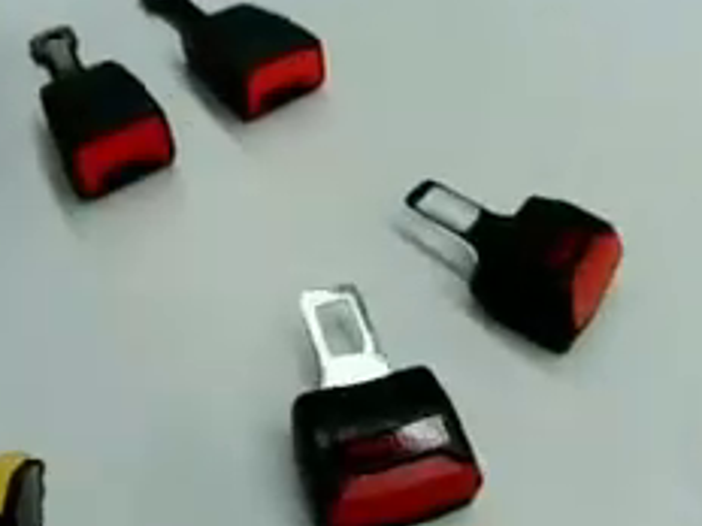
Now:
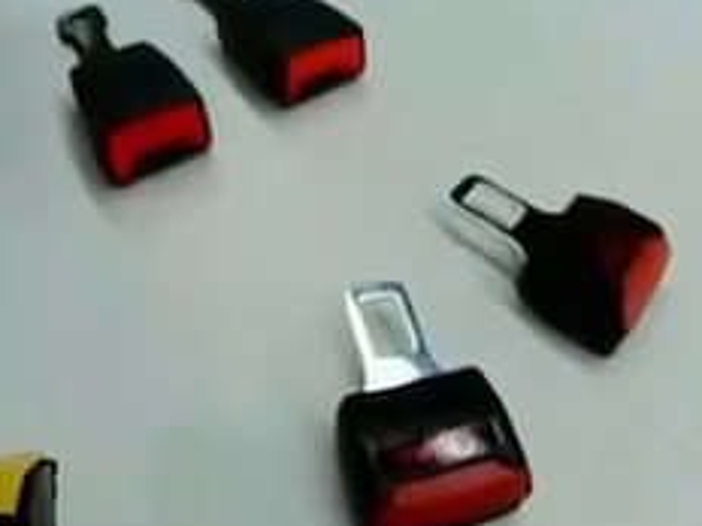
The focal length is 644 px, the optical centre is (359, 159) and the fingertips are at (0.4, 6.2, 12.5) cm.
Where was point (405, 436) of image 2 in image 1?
[358, 432]
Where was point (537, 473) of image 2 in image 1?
[485, 468]
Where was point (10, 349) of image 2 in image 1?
out of view
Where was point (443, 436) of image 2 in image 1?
[399, 432]
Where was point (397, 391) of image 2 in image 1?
[350, 389]
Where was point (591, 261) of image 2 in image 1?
[541, 261]
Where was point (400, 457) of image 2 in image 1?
[353, 453]
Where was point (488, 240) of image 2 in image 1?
[442, 242]
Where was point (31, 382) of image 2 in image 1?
[10, 388]
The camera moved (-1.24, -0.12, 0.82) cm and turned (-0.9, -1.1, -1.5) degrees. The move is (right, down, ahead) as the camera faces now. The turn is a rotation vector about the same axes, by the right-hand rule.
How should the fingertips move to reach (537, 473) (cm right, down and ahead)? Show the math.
Match in image 1: (485, 468)
Lens distortion: too large to triangulate
Estimated depth: about 18.7 cm
Right of the camera: about 5.8 cm
Down from the camera: about 10.3 cm
From the fingertips = (right, down, depth) - fingertips = (5.8, 10.3, 18.7) - (0.4, 6.2, 12.5) = (5.4, 4.1, 6.2) cm
Is that point where the fingertips would close? no
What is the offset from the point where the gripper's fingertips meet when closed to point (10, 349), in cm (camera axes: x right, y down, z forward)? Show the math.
Match in image 1: out of view, so can't triangulate
Estimated depth: about 20.7 cm
Right of the camera: about -13.0 cm
Down from the camera: about 7.1 cm
From the fingertips = (right, down, depth) - fingertips = (-13.0, 7.1, 20.7) - (0.4, 6.2, 12.5) = (-13.4, 0.9, 8.2) cm
Is that point where the fingertips would close? no
